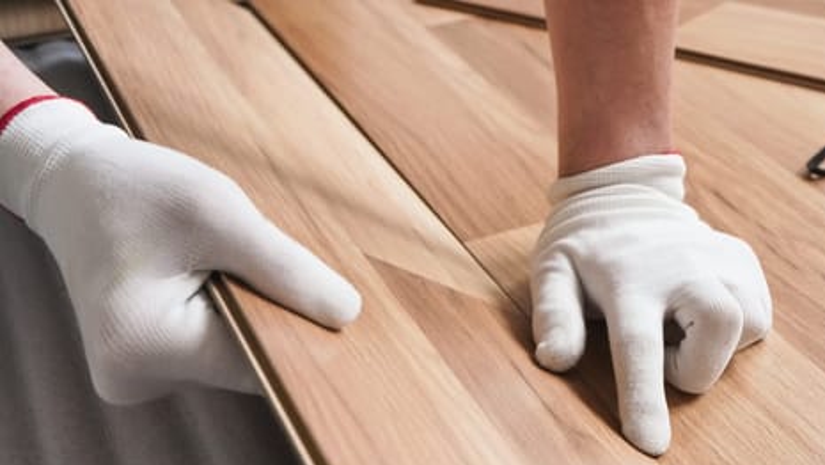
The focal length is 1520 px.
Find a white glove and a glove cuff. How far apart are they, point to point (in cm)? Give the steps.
White glove: at (644, 286), depth ≈ 80.9 cm
Glove cuff: at (627, 174), depth ≈ 87.1 cm
Difference in the image plane ≈ 6.5 cm
Depth difference = 87.1 - 80.9 = 6.2 cm
Total distance = sqrt(difference in the image plane^2 + depth difference^2) = sqrt(6.5^2 + 6.2^2) = 9.0 cm
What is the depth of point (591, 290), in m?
0.84
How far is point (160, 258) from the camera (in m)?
0.80
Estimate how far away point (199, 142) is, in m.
0.99
